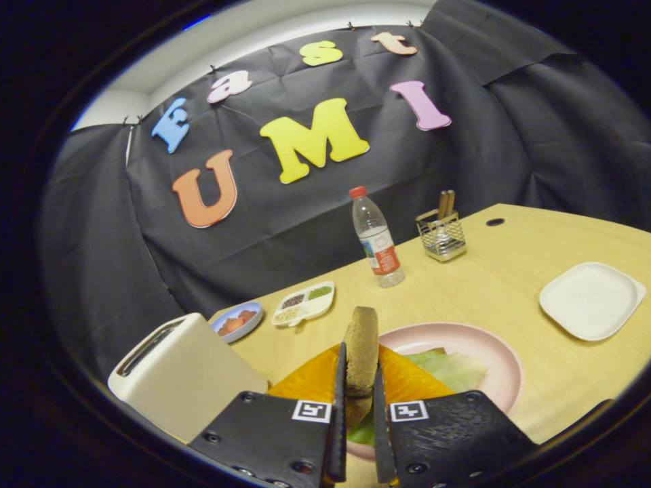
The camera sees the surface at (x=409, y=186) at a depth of 76.6 centimeters.
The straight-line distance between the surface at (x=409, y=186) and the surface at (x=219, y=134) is 87.9 centimeters.
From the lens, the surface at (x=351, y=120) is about 73.3 centimeters away.
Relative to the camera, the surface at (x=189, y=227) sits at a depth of 83.9 centimeters.
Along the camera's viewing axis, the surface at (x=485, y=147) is 66.6 centimeters out.
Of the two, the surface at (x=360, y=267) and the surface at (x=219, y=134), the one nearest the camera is the surface at (x=360, y=267).
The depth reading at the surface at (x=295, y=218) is 82.0 centimeters.
